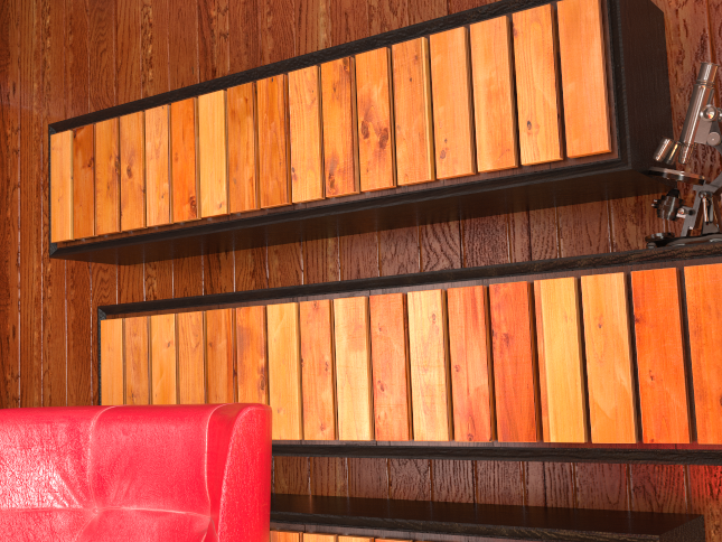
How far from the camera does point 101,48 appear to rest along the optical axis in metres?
3.15

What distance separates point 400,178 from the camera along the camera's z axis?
2134mm

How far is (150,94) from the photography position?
9.88 feet

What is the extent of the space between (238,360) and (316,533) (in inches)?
17.3

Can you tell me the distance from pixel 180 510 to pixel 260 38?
5.54 ft

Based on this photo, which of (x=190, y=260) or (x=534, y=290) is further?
(x=190, y=260)

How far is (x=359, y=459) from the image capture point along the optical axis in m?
2.51

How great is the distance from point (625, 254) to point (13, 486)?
115cm

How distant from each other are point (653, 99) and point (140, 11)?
1.70 meters

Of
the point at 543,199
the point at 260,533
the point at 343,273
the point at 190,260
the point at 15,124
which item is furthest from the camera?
the point at 15,124

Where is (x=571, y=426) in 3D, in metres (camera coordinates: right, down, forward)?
(0.39, 0.29, 1.89)

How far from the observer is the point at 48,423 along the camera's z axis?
5.00 ft

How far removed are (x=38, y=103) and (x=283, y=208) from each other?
55.0 inches

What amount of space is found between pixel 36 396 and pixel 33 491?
1.80 m

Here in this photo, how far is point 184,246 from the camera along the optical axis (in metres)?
2.66

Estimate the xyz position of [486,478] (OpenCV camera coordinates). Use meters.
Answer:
(0.29, 0.48, 2.32)

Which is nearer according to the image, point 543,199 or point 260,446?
point 260,446

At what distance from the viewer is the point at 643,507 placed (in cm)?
213

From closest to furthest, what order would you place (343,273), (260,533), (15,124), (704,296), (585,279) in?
(260,533), (704,296), (585,279), (343,273), (15,124)

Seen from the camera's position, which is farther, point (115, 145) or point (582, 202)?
point (115, 145)

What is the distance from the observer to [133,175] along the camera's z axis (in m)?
2.58

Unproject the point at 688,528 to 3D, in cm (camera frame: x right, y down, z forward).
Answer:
(63, 50, 197)

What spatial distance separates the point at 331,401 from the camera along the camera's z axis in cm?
219
